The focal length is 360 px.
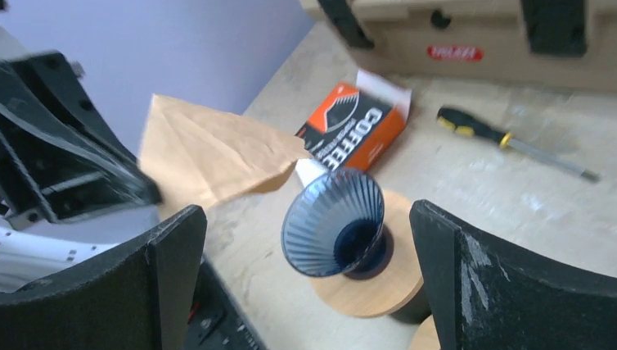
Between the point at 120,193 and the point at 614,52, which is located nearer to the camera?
the point at 120,193

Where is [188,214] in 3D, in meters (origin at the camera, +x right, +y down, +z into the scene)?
(-0.045, 0.015, 0.133)

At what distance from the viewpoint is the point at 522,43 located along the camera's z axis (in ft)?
1.320

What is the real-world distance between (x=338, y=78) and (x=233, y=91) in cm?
25.6

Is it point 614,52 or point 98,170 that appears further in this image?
point 614,52

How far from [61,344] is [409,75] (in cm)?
60.3

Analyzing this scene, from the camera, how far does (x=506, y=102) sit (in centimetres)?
47.4

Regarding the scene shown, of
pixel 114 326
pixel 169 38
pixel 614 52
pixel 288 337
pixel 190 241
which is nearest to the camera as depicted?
pixel 114 326

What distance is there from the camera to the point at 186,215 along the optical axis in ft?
0.429

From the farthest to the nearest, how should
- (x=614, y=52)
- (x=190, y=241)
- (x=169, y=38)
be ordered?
1. (x=169, y=38)
2. (x=614, y=52)
3. (x=190, y=241)

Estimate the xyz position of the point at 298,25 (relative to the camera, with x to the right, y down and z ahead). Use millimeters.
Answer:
(-24, -349, 844)

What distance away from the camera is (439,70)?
53.4cm

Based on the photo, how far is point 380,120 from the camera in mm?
513

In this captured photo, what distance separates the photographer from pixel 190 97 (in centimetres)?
77.1

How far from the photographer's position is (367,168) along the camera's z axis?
531 mm

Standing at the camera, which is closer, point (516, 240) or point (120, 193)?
point (120, 193)

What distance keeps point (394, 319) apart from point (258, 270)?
24.1 cm

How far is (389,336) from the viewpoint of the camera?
408mm

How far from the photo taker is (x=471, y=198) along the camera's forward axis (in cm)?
43.6

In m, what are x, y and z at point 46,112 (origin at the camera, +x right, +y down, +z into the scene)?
(-0.153, -0.036, 0.205)

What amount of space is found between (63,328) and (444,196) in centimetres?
45.2

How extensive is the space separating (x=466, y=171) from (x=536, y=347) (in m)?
0.426

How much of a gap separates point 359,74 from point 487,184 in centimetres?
28.9
